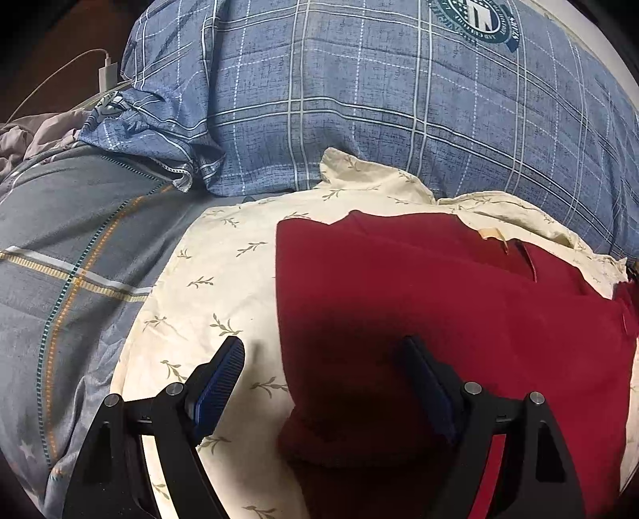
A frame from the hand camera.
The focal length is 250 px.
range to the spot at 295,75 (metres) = 0.235
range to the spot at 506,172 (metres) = 0.250
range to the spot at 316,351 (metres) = 0.135
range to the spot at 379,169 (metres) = 0.280
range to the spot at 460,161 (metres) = 0.258
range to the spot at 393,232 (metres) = 0.202
